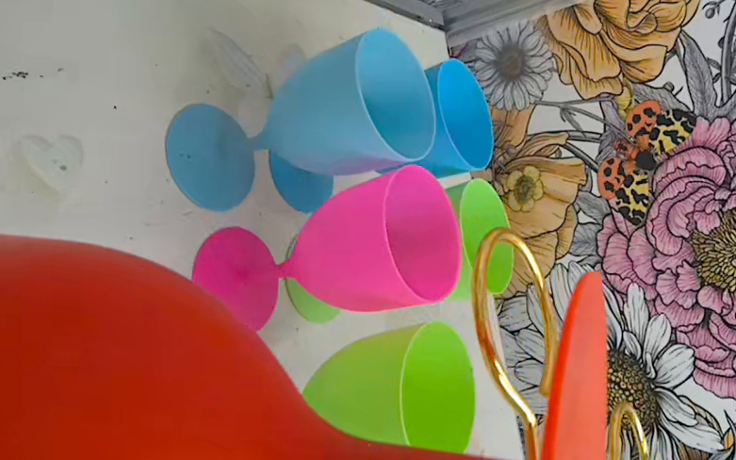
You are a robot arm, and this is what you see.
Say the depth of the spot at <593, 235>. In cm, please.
82.3 cm
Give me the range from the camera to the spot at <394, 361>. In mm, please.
387 mm
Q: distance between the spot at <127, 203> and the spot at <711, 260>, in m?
0.637 m
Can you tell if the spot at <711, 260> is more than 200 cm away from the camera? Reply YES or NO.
NO
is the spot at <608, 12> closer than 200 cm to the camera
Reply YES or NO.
YES
